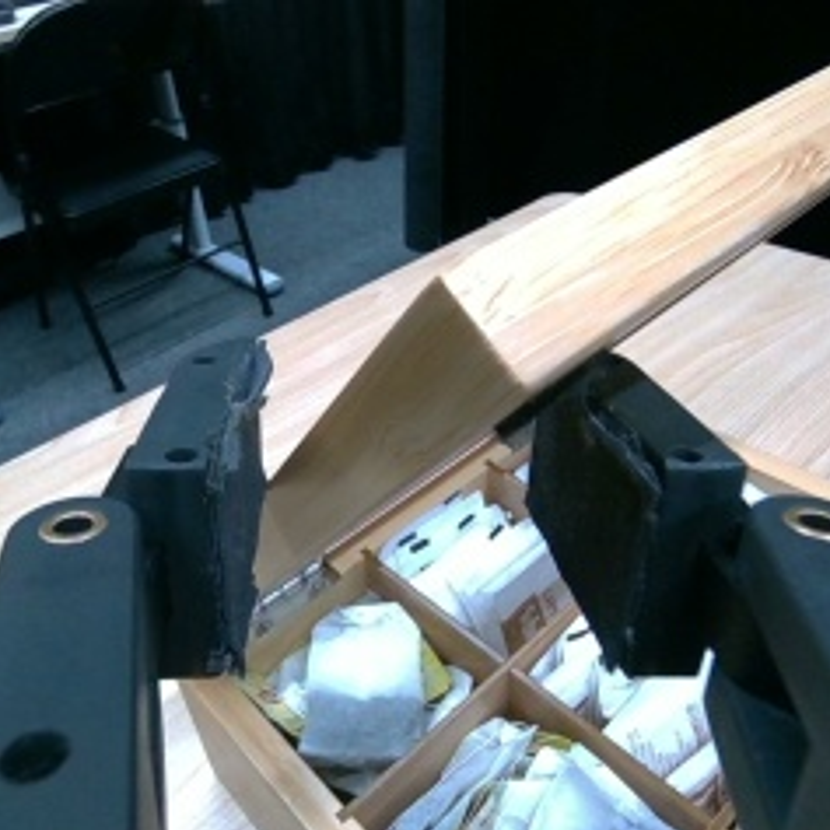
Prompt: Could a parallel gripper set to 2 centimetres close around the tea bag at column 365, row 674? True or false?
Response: False

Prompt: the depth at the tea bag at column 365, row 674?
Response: About 25.3 centimetres

